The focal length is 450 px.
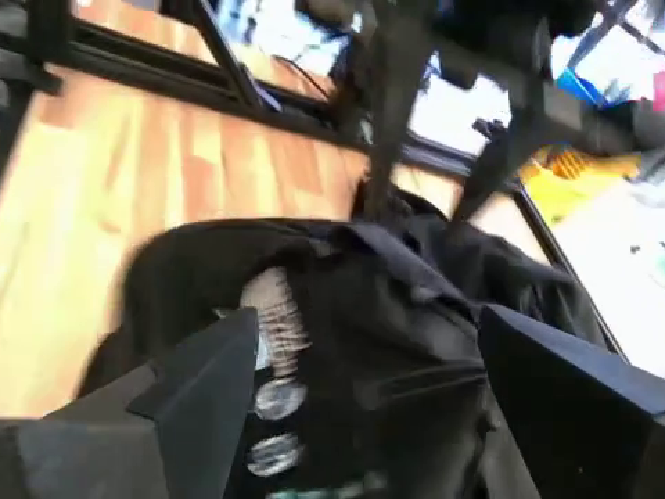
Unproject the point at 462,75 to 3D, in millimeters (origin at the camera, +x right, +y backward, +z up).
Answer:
(58, -199, 77)

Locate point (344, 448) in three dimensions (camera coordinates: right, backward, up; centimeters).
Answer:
(0.6, -22.8, -10.2)

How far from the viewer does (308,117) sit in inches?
24.31

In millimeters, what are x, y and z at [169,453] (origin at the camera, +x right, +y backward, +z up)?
(-22, -60, -28)

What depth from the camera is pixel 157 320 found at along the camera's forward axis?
0.252m

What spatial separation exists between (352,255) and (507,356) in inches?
7.88

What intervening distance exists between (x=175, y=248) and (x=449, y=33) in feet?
0.634

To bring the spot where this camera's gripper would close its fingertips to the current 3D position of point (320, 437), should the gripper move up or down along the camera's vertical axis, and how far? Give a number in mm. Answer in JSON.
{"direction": "down", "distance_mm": 79}

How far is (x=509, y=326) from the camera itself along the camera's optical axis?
0.300 ft

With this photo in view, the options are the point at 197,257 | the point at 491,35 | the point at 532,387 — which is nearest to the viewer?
the point at 532,387

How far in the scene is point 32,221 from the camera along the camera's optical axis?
358mm

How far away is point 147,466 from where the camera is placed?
0.054 meters

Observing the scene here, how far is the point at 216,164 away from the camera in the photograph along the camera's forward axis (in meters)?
0.500

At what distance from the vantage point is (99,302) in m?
0.343

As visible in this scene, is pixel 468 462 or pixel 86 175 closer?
pixel 468 462

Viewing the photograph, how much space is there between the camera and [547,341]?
82 millimetres

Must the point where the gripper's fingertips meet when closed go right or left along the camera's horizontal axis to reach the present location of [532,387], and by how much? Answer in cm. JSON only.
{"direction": "right", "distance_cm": 2.7}

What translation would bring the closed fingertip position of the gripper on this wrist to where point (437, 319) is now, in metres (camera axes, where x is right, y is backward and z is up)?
(0.053, -0.163, -0.024)

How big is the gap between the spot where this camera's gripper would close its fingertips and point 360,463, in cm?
14.6

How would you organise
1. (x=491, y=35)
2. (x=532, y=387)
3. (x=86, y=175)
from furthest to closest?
1. (x=86, y=175)
2. (x=491, y=35)
3. (x=532, y=387)

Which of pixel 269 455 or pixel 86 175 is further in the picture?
pixel 86 175

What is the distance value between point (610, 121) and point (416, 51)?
0.095 m

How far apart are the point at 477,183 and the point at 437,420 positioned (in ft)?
0.404

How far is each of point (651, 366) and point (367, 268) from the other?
113.00 inches

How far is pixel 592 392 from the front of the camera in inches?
2.66

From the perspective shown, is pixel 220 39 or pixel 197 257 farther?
pixel 220 39

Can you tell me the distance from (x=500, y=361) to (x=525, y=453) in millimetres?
18
